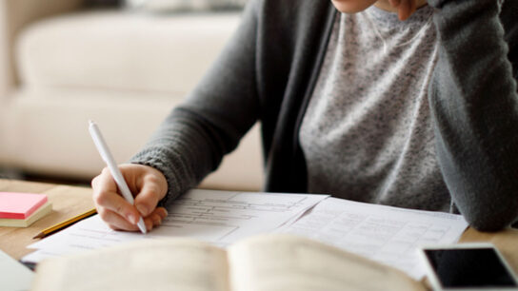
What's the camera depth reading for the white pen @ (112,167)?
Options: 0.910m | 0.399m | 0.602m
0.910m
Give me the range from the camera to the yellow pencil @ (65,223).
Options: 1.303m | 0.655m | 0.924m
0.924m
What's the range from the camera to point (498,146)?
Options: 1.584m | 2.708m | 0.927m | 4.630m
0.927m
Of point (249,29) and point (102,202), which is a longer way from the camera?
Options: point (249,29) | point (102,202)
point (249,29)
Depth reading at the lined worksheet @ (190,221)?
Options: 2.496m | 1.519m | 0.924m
0.924m
